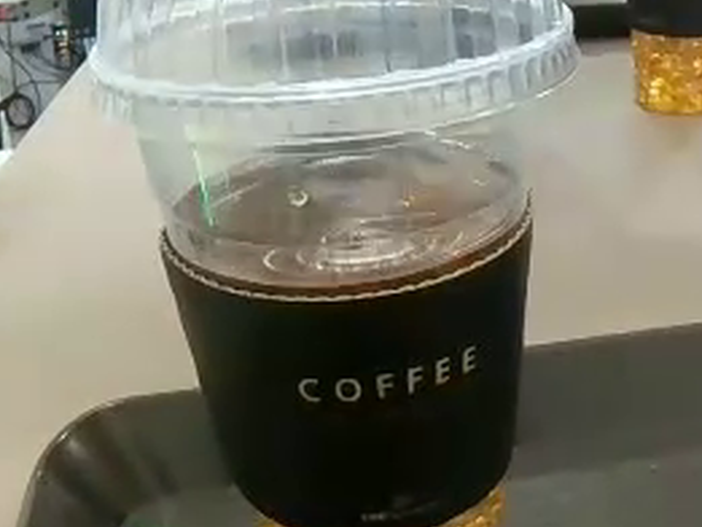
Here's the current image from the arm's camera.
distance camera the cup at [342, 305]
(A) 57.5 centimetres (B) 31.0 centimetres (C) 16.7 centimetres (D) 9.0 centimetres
(C) 16.7 centimetres

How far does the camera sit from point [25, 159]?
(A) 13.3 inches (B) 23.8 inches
(B) 23.8 inches

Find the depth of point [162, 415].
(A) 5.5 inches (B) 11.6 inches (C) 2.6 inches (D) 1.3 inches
(B) 11.6 inches

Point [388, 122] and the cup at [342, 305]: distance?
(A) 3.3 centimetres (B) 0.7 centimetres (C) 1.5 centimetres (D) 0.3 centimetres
(A) 3.3 centimetres

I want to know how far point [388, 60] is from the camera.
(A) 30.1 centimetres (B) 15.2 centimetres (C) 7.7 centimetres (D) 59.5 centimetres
(B) 15.2 centimetres

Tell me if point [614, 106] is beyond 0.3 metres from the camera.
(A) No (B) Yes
(B) Yes

